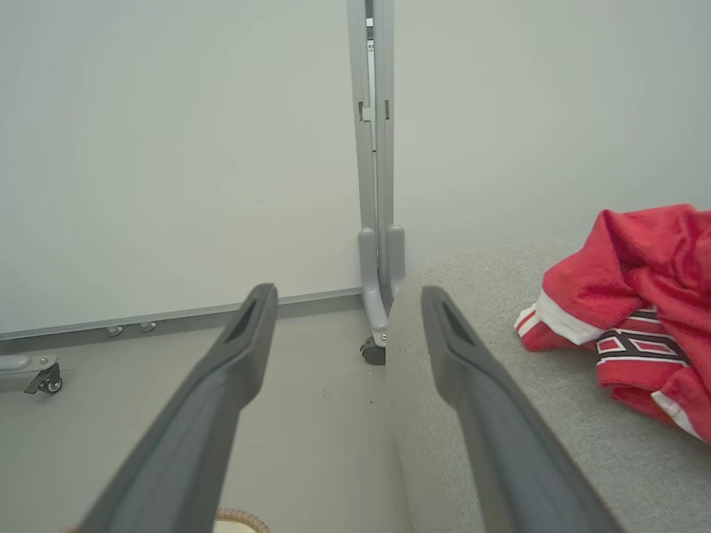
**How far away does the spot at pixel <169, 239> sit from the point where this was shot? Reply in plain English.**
The camera is separated from the spot at pixel <169, 239> by 0.771m.

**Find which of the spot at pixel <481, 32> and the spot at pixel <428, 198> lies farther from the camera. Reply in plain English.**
Ranking the spot at pixel <481, 32> and the spot at pixel <428, 198> by depth, the farther comes out as the spot at pixel <428, 198>.

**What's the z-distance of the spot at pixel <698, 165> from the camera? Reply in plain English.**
The scene depth at the spot at pixel <698, 165> is 0.860m.

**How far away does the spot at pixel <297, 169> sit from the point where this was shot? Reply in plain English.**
The depth of the spot at pixel <297, 169> is 0.743m.

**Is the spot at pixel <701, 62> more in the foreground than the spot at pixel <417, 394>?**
no

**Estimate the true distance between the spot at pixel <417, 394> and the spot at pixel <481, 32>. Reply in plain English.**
Measured point to point, the spot at pixel <417, 394> and the spot at pixel <481, 32> are 0.654m apart.

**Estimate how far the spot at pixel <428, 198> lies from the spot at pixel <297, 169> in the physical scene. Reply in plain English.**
Measured point to point, the spot at pixel <297, 169> and the spot at pixel <428, 198> are 0.294m apart.

